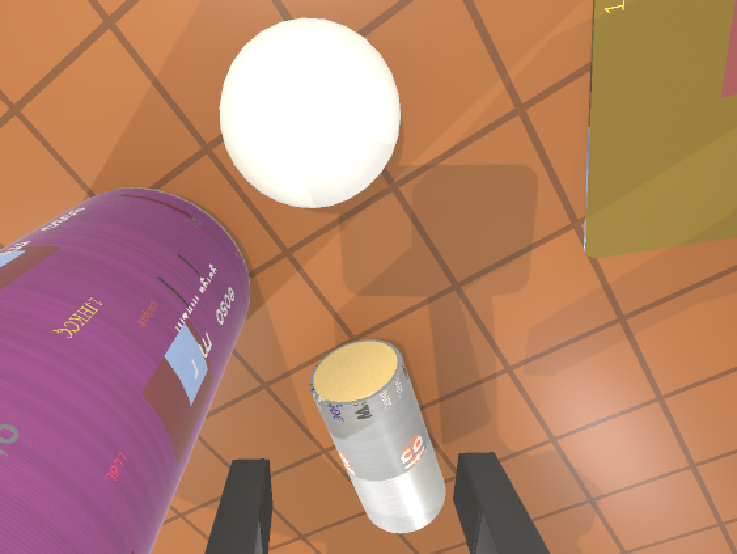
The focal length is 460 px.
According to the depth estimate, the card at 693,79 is 10.3 centimeters from the camera.
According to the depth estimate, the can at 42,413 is 5.0 centimeters from the camera.
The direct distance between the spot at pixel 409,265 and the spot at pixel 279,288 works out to 3.6 centimeters.
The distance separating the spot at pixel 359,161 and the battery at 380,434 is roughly 7.0 centimeters.
